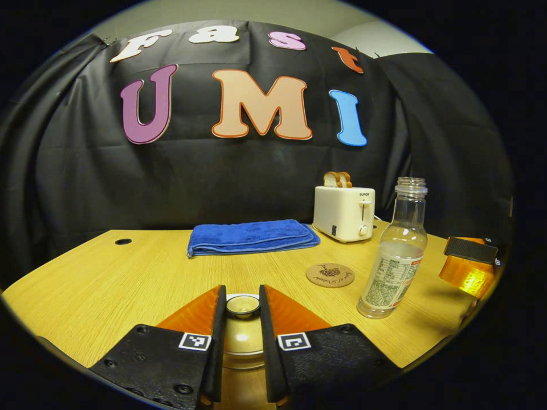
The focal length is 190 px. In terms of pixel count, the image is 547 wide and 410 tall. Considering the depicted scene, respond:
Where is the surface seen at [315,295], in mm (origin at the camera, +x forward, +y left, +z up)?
(234, -68, -148)

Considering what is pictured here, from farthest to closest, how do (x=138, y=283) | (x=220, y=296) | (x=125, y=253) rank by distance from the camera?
(x=125, y=253)
(x=138, y=283)
(x=220, y=296)

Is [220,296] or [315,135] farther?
[315,135]

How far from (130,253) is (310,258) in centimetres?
42.8

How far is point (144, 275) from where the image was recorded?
24.7 centimetres

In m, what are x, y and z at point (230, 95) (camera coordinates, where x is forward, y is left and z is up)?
(0.481, 0.121, 0.407)

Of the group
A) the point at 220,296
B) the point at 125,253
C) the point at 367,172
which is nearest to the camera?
the point at 220,296

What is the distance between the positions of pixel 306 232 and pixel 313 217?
0.574 feet

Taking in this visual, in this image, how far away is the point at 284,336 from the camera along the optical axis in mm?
68

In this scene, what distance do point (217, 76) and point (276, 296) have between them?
682mm

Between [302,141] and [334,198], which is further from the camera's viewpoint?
[302,141]

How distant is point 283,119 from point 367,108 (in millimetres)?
418

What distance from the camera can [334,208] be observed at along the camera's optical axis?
0.47 metres

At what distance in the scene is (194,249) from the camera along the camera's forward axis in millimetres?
375

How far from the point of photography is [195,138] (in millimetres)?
502

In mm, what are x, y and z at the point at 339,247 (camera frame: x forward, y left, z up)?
(427, -170, -120)

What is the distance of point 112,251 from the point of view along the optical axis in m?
0.31

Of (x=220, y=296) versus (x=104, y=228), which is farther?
(x=104, y=228)

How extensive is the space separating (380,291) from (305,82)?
29.40 inches

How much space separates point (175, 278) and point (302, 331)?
0.27 meters

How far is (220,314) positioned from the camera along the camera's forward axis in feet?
0.32

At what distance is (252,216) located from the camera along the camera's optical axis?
605 mm

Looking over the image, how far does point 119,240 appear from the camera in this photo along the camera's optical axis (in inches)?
15.51
